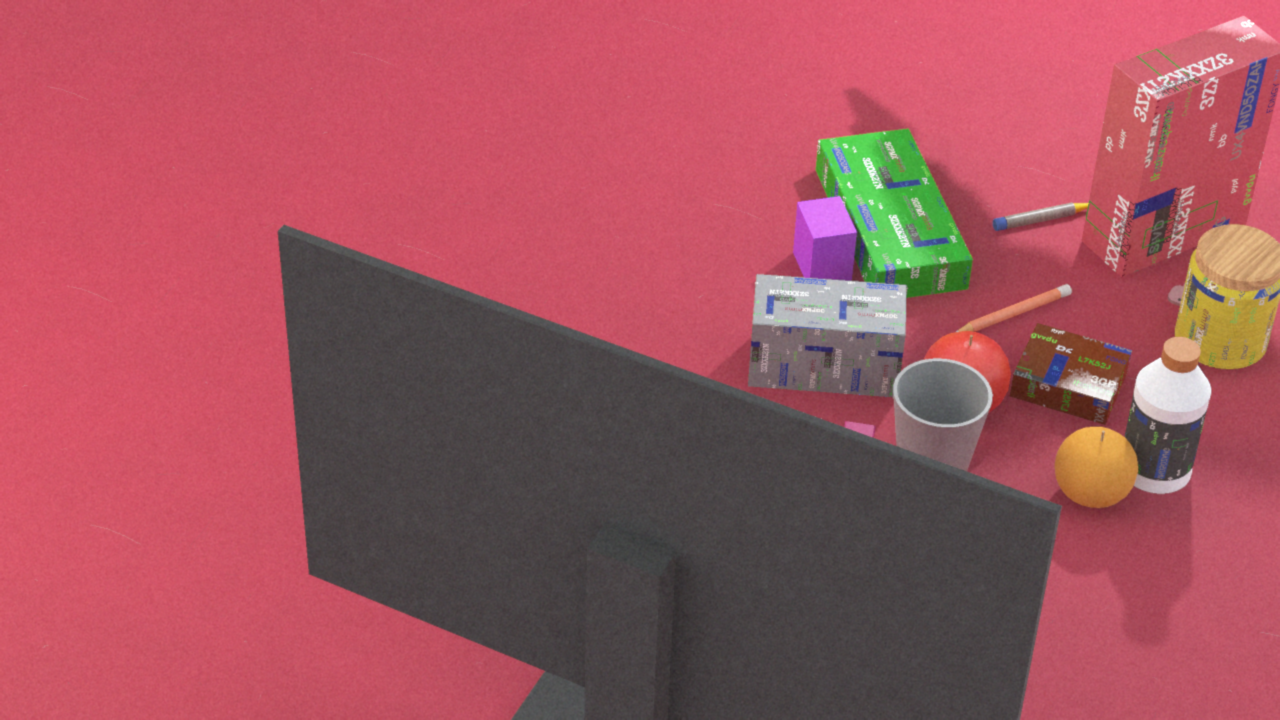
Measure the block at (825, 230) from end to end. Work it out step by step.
Actual size: about 7.3 cm
Edge pixels: (821, 278), (828, 198)
Apparent size = sqrt((828 - 821)^2 + (278 - 198)^2) = 80 px
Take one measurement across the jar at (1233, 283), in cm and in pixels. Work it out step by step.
Actual size: about 12.8 cm
Edge pixels: (1215, 367), (1247, 226)
Apparent size = sqrt((1247 - 1215)^2 + (367 - 226)^2) = 145 px
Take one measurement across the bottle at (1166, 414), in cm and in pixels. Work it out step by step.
Actual size: about 6.0 cm
Edge pixels: (1131, 406), (1203, 423)
Apparent size = sqrt((1203 - 1131)^2 + (423 - 406)^2) = 74 px
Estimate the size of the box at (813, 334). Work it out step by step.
Actual size: about 13.0 cm
Edge pixels: (752, 330), (904, 341)
Apparent size = sqrt((904 - 752)^2 + (341 - 330)^2) = 152 px
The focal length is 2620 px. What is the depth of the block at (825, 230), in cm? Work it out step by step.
Distance = focal length * actual size / apparent size = 2620 * 7.3 / 80 = 239.1 cm
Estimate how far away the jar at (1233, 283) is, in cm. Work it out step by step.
Distance = focal length * actual size / apparent size = 2620 * 12.8 / 145 = 231.3 cm
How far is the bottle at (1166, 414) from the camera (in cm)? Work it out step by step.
Distance = focal length * actual size / apparent size = 2620 * 6.0 / 74 = 212.4 cm
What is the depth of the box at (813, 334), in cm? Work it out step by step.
Distance = focal length * actual size / apparent size = 2620 * 13.0 / 152 = 224.1 cm
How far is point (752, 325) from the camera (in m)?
2.25
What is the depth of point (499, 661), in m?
2.06
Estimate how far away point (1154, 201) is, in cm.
237.1
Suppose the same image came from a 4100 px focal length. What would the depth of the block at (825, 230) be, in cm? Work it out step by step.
Distance = focal length * actual size / apparent size = 4100 * 7.3 / 80 = 374.1 cm
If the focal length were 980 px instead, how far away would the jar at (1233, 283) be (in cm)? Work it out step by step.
Distance = focal length * actual size / apparent size = 980 * 12.8 / 145 = 86.5 cm
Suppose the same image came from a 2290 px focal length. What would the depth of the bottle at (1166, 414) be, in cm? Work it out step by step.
Distance = focal length * actual size / apparent size = 2290 * 6.0 / 74 = 185.7 cm
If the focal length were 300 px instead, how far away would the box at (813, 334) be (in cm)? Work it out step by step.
Distance = focal length * actual size / apparent size = 300 * 13.0 / 152 = 25.7 cm
